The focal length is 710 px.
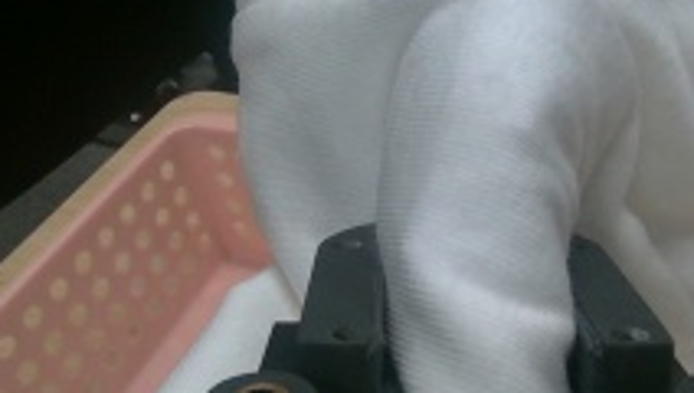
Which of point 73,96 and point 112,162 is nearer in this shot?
point 112,162

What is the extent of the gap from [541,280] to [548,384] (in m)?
0.011

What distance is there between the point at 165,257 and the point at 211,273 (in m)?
0.036

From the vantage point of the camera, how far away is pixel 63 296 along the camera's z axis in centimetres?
28.9

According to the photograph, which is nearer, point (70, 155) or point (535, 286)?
point (535, 286)

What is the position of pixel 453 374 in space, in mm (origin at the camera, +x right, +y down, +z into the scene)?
(11, 18, 72)

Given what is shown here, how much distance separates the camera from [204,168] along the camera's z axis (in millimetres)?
345

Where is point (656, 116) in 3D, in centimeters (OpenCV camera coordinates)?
(4.2, -1.1, 9.4)

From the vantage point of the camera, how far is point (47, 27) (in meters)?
1.437

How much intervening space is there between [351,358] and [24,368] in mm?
245

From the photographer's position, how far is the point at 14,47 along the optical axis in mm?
1392

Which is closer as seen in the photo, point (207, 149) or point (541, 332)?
point (541, 332)

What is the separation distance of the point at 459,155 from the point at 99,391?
27.6cm

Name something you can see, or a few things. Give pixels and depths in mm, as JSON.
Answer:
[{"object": "bunched white cloth", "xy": [522, 142], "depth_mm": 78}]

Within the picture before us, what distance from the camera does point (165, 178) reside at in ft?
1.089

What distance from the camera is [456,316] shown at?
0.074 metres

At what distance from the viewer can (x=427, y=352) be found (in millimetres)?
74

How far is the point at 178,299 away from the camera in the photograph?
0.349 m
